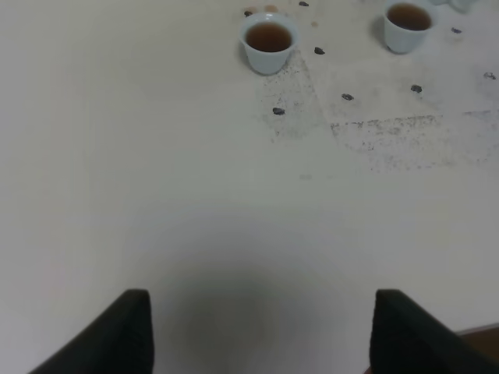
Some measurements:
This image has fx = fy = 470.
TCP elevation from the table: 21.1 cm
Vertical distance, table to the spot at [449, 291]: 0.0 cm
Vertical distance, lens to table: 33.1 cm
